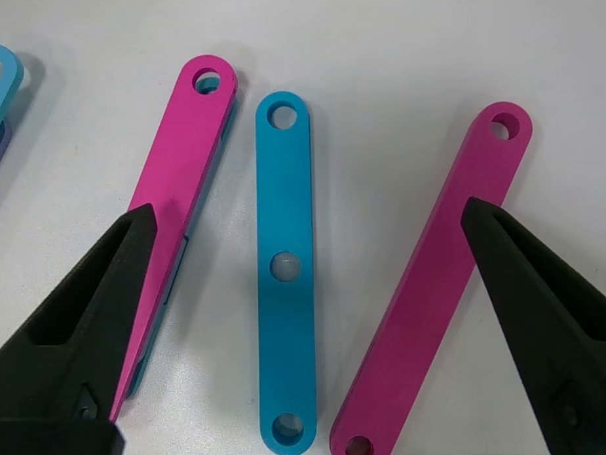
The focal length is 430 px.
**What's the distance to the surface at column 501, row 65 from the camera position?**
152 mm

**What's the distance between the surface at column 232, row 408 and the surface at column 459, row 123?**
123 mm

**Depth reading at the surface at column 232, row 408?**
138 mm

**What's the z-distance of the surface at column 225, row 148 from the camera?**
150 mm

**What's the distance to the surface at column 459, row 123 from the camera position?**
150 mm

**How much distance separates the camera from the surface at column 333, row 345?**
141 mm

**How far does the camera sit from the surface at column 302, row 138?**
143 mm

